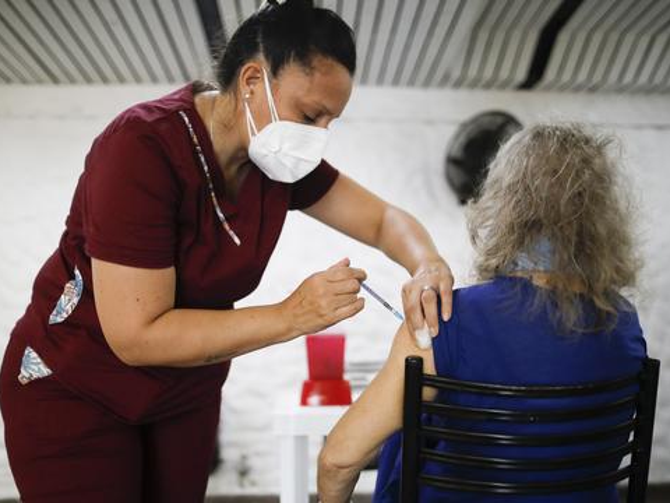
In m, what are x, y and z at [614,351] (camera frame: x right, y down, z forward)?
(0.53, 0.19, 1.09)

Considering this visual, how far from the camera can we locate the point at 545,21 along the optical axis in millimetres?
3052

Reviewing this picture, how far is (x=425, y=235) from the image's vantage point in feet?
4.75

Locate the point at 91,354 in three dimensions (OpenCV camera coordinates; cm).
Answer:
(-46, 20, 112)

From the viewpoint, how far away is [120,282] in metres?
0.97

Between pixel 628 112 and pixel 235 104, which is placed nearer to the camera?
pixel 235 104

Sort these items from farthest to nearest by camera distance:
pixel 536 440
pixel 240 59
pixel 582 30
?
pixel 582 30
pixel 240 59
pixel 536 440

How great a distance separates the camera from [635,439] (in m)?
1.15

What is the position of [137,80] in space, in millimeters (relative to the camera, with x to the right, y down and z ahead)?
(-1151, -997, 3423)

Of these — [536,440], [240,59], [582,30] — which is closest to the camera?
[536,440]

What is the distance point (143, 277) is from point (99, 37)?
2415 mm

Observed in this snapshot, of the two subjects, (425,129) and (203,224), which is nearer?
(203,224)

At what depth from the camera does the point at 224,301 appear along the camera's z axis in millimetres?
1257

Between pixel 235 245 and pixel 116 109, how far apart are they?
2.69m

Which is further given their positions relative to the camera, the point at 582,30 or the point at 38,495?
the point at 582,30

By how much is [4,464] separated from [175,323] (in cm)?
324

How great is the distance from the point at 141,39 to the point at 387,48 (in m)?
1.26

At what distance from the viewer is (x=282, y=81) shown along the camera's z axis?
1.13 m

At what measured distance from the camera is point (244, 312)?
1004 mm

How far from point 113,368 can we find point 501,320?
0.74 metres

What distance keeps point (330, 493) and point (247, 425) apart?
2523mm

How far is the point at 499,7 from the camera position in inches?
113

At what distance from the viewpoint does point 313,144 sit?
1235 mm
